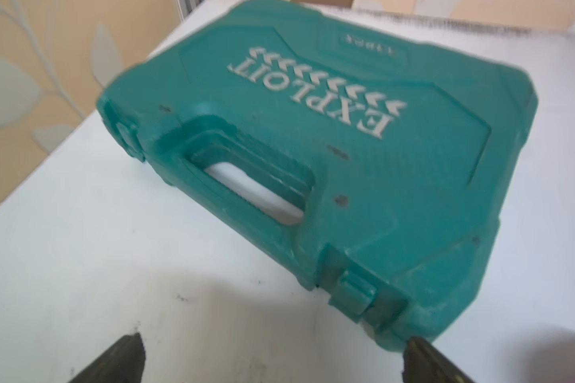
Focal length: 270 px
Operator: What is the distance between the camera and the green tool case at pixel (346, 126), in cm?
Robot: 15.3
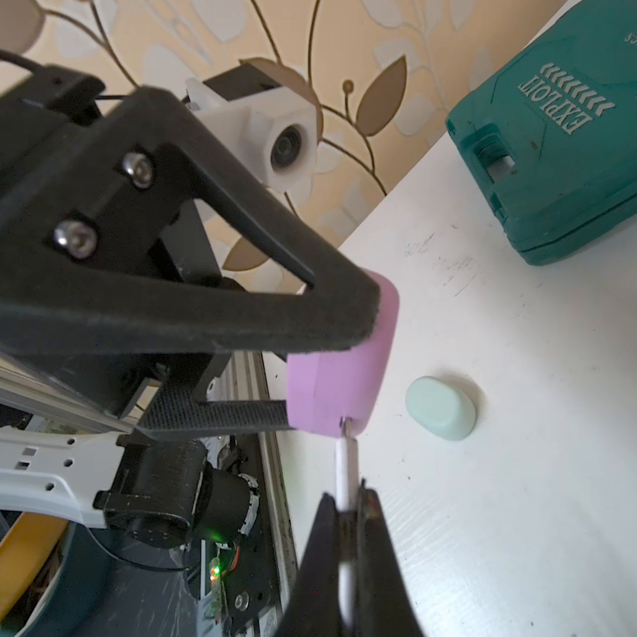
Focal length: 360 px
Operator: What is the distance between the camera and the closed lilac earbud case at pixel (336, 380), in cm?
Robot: 9.5
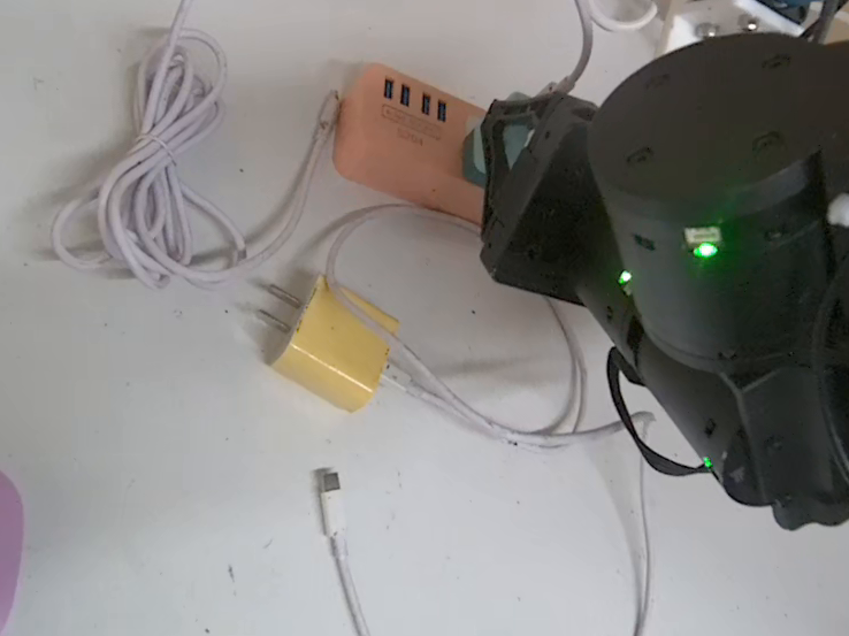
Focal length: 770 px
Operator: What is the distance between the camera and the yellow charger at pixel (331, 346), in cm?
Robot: 32.3
